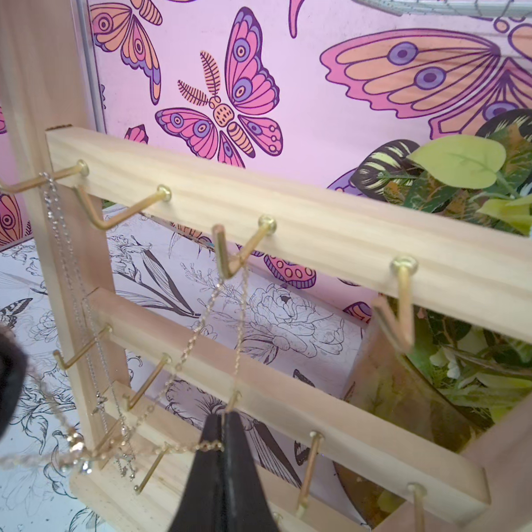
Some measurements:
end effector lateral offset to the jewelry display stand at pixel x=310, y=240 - Right by 26 millimetres.
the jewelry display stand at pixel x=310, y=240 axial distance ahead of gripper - 22 millimetres.
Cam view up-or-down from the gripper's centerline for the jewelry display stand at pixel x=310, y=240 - Up.
